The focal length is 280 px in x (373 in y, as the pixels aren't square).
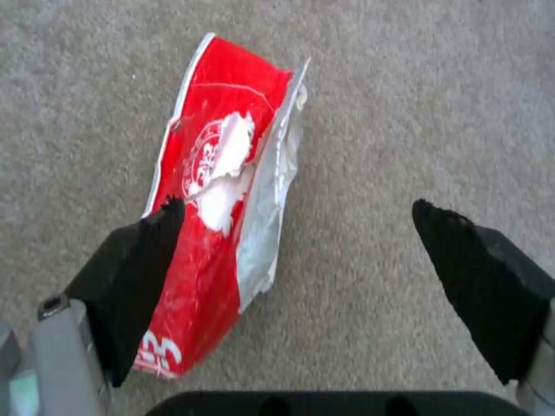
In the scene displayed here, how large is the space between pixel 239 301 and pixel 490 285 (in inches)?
3.56

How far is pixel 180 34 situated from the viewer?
8.05 inches

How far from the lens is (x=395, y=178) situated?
9.07 inches

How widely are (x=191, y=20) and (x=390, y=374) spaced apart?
0.24m

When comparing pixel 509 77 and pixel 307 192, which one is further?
pixel 509 77

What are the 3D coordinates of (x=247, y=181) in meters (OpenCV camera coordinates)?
(-0.015, -0.010, 0.140)

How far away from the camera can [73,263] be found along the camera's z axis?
0.15 m

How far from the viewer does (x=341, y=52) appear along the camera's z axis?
0.25 metres

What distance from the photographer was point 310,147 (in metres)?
0.21

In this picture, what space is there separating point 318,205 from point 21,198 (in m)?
0.18

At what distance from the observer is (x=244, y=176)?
14.1cm

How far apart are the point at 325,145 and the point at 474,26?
24.0cm

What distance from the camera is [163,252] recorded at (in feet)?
0.35

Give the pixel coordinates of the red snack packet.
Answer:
(222, 190)

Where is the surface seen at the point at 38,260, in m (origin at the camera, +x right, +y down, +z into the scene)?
(-0.127, 0.021, 0.147)

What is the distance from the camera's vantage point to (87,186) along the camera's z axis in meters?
0.16

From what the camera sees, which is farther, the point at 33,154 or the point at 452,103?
the point at 452,103

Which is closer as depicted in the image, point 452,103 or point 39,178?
point 39,178
